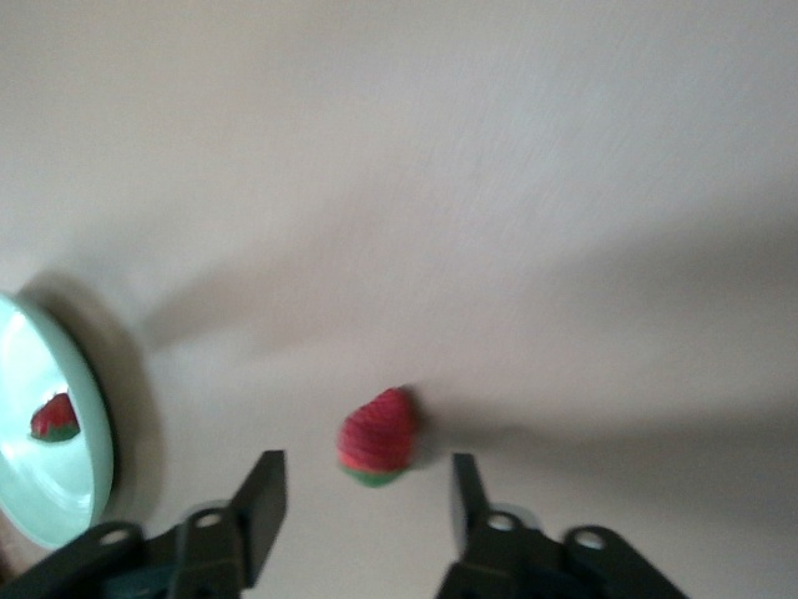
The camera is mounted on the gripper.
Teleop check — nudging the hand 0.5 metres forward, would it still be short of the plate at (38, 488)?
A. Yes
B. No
B. No
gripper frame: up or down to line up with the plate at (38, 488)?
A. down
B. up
A. down
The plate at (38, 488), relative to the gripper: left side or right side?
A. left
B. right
A. left
